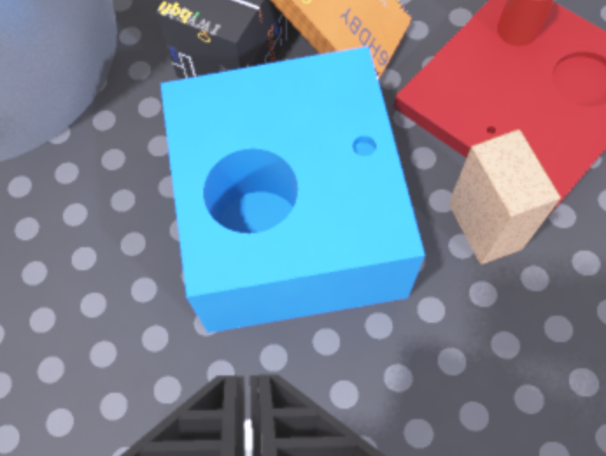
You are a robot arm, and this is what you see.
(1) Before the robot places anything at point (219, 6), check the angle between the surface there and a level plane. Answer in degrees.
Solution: roughly 0°
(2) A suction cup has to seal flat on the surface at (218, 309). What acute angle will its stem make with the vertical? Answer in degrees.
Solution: roughly 90°
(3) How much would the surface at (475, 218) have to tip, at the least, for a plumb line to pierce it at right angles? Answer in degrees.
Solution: roughly 90°
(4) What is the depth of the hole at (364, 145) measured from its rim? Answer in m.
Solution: roughly 0.005 meters
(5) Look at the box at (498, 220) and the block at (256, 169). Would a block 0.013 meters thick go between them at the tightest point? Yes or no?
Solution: yes
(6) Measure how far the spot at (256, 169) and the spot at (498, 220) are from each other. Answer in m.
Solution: roughly 0.099 meters
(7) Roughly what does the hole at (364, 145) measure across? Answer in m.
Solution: roughly 0.009 meters
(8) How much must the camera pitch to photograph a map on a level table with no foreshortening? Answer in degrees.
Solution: roughly 25°
